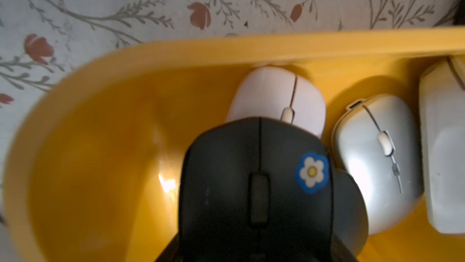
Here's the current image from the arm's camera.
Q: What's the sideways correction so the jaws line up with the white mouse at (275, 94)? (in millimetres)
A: 12 millimetres to the right.
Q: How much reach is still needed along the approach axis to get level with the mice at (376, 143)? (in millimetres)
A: 34 millimetres.
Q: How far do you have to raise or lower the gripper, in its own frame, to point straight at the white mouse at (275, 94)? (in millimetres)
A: 59 millimetres up.
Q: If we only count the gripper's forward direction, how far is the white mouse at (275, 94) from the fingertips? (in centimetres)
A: 2.8 centimetres.
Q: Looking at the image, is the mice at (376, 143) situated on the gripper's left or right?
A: Right.
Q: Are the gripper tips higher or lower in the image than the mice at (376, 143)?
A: Lower.
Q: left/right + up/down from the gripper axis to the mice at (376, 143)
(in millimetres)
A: 73 millimetres to the right, 30 millimetres up.
